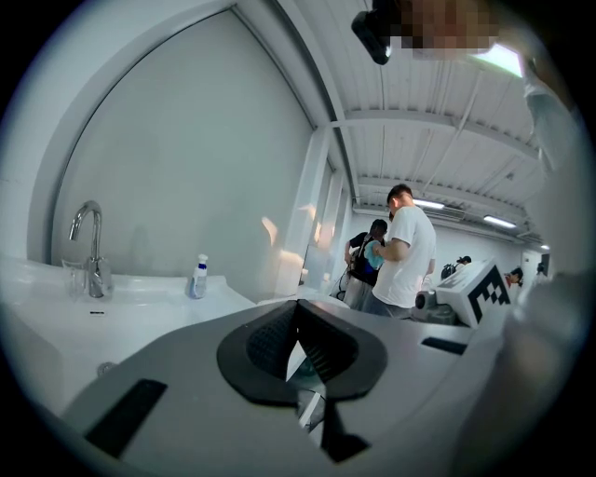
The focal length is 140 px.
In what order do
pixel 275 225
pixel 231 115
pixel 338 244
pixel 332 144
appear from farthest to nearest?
pixel 338 244, pixel 332 144, pixel 275 225, pixel 231 115

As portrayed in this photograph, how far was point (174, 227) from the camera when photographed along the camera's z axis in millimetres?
492

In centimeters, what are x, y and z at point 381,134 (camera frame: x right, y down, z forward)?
(115.3, -137.4, 147.3)

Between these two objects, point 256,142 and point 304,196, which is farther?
point 304,196

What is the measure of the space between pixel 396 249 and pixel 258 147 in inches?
40.72

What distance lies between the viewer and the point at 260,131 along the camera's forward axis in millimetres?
789

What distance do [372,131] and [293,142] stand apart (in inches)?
48.49

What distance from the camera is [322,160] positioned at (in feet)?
4.514

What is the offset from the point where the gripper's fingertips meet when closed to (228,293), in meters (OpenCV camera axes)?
(-0.291, 0.191, 0.422)

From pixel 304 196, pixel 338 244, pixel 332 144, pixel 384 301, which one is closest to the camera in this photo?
pixel 384 301

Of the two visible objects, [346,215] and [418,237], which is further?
[346,215]

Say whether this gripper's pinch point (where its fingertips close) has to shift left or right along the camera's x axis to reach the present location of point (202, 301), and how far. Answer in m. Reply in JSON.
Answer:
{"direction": "left", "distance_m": 0.338}

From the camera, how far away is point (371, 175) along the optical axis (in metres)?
2.457

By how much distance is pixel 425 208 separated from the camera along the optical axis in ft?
8.367

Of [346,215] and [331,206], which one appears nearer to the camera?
[331,206]

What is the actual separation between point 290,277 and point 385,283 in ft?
2.630

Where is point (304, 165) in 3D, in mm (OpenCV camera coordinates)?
(84, -740, 1370)

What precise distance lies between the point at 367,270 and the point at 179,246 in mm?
1509

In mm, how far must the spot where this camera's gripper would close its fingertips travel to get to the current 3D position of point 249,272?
937

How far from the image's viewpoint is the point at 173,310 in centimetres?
30.3

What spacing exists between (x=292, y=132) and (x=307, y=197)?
62.0cm

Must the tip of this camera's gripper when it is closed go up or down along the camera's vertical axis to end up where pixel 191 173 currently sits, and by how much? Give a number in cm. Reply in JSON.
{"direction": "up", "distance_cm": 33.1}

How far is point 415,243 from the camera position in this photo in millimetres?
643

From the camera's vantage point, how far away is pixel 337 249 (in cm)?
266.7

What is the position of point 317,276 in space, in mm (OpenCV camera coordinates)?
(322, 616, 2080)

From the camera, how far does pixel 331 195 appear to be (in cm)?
213.8

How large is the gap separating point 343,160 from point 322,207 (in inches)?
33.06
